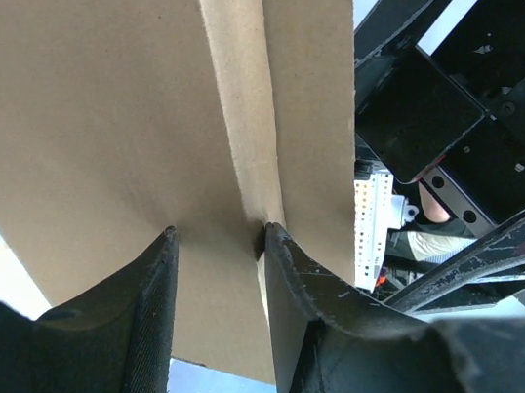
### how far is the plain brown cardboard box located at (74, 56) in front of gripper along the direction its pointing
2.1 cm forward.

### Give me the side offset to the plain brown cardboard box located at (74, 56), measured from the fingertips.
Probably 4.2 cm left.

